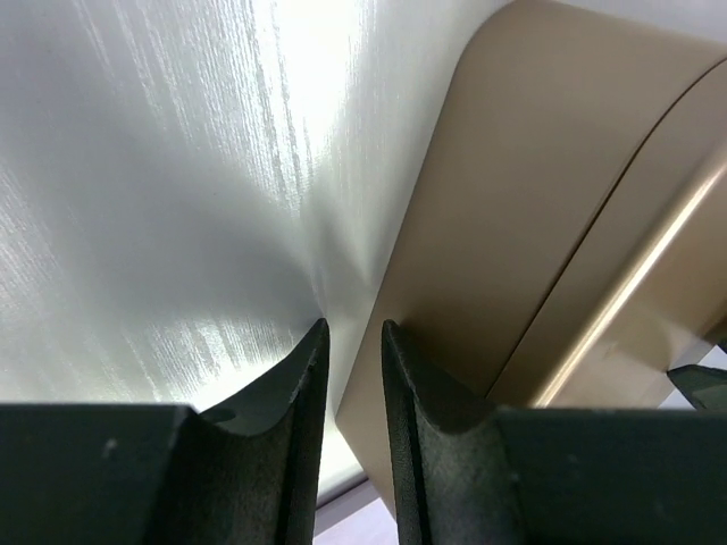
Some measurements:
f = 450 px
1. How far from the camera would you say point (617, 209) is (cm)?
8.7 centimetres
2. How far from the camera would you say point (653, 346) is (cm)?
14.2 centimetres
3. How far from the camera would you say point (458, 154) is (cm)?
11.5 centimetres
